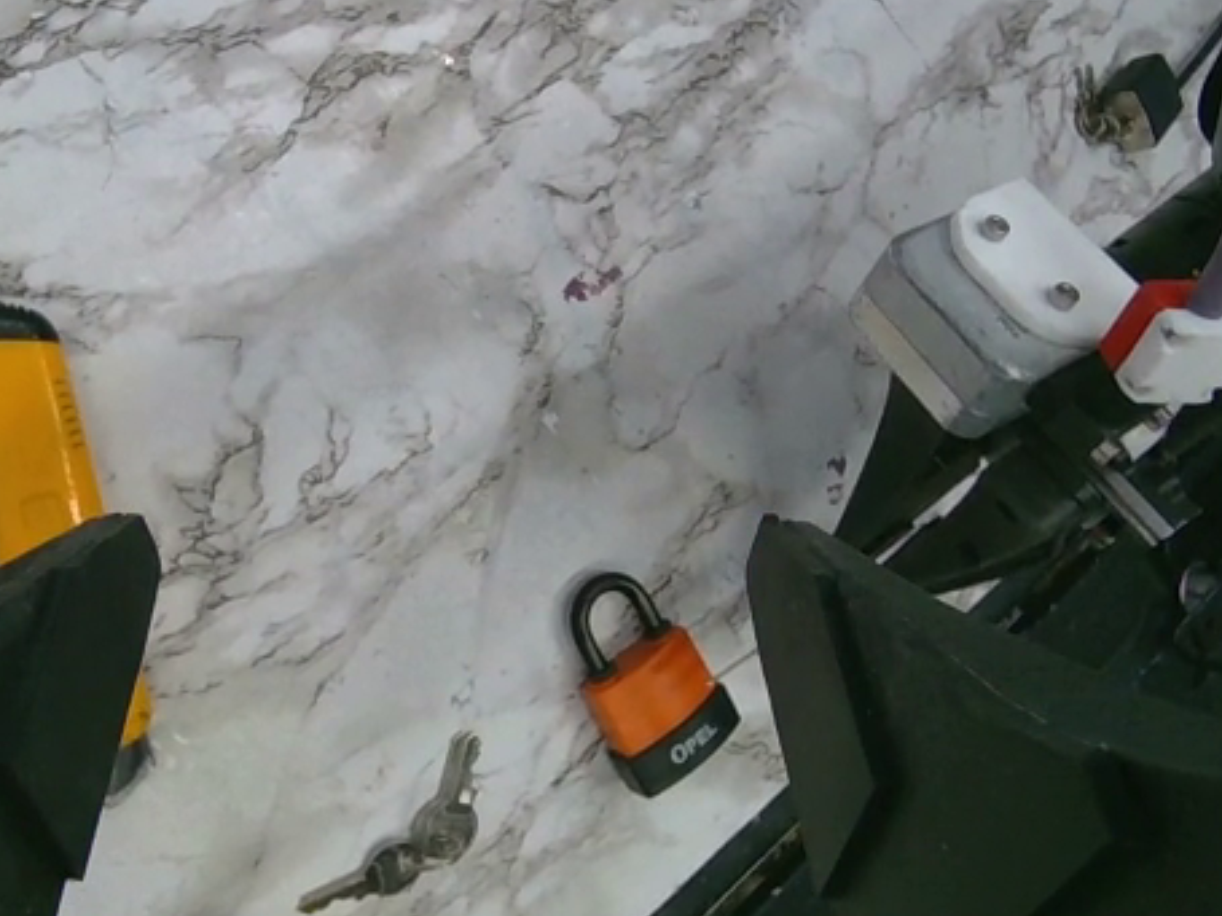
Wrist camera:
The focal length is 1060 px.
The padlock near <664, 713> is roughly 42mm across.
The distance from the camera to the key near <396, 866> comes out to 334mm.
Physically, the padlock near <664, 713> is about 72mm in length.
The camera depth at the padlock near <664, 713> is 355mm.
